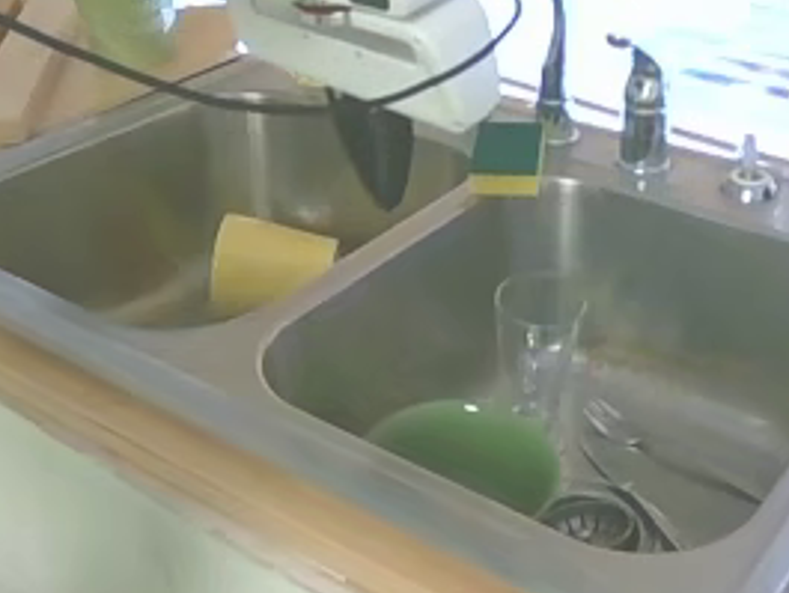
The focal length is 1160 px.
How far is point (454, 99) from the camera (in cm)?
63.2
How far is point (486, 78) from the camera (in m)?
0.647
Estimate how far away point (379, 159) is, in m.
0.729
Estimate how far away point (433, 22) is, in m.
0.617
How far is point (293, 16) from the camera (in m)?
0.699
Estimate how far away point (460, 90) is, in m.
0.633
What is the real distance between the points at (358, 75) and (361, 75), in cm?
0.3
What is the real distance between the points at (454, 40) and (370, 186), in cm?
17.0
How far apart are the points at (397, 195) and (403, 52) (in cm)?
13.0
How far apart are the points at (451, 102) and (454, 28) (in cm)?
4.1
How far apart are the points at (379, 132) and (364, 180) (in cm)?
5.3
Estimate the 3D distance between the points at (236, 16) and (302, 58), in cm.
6.0
